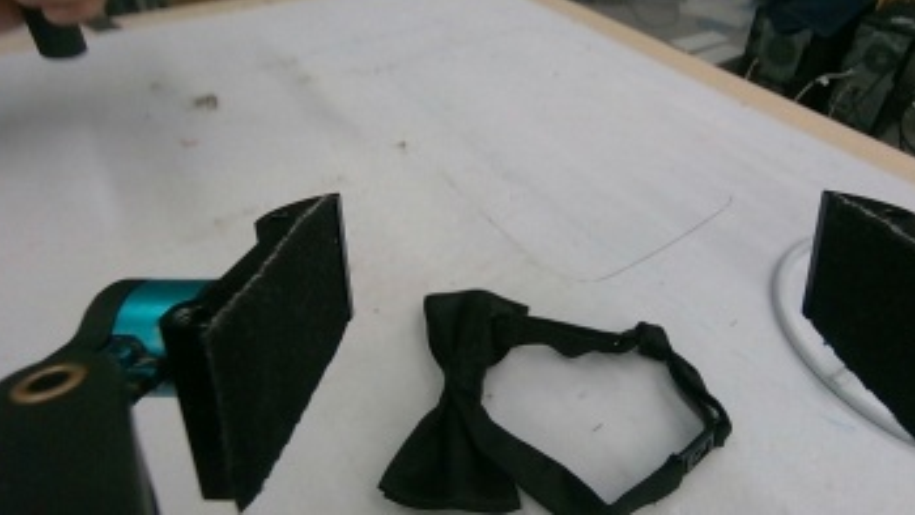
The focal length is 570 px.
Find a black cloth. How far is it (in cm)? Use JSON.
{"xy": [461, 466], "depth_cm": 19.1}
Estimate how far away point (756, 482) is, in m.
0.207
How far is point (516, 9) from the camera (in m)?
0.585
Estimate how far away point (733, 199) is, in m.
0.343
